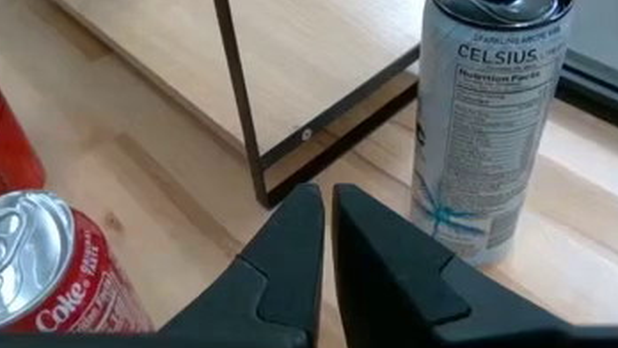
Comparing the surface at 249,11 and the surface at 27,15, the more distant object is the surface at 27,15.
The surface at 492,212 lies at a distance from the surface at 82,125 of about 297 mm.
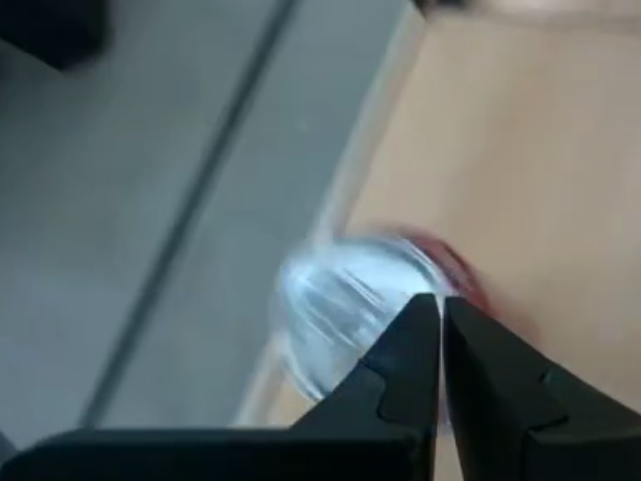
Comparing the surface at 125,35 and the surface at 481,118, the more distant object is the surface at 125,35.
The surface at 125,35 lies at a distance from the surface at 481,118 of about 2099 mm.
